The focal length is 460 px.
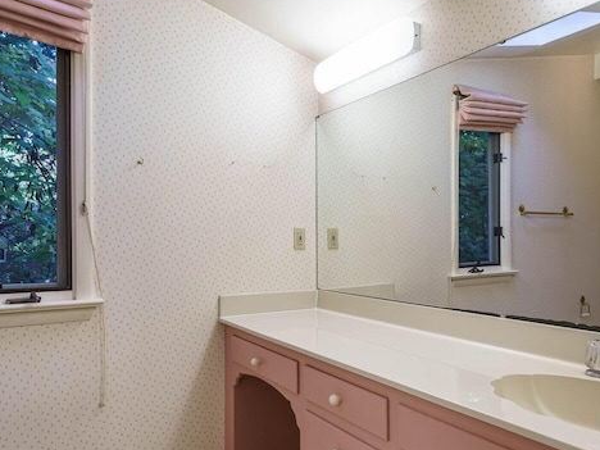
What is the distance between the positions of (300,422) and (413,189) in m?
1.00

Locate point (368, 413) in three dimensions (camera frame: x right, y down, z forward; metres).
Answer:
(0.19, 0.51, 1.21)

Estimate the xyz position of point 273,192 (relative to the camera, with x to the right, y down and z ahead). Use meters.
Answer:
(-0.12, -0.15, 2.24)

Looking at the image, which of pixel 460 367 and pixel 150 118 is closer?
pixel 460 367

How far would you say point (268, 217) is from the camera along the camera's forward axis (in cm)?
222

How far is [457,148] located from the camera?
167 centimetres

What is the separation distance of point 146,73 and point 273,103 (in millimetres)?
584

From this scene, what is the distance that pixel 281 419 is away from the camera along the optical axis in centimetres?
214

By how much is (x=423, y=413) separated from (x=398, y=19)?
1.43 meters

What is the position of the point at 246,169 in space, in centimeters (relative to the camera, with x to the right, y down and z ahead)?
(-24, -25, 216)

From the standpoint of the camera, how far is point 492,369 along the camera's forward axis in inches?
47.6

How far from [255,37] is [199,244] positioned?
999 millimetres

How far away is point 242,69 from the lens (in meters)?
2.15

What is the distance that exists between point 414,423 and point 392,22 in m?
1.46

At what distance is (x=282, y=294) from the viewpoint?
88.1 inches

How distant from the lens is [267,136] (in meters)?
2.22

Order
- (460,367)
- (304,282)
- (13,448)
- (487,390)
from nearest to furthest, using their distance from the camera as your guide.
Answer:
1. (487,390)
2. (460,367)
3. (13,448)
4. (304,282)

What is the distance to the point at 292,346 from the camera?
5.01 ft

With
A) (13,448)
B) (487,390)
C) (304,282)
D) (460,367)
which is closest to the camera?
(487,390)

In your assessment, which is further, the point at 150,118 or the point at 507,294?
the point at 150,118

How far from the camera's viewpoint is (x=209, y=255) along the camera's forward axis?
2.07 metres

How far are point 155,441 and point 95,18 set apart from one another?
171cm
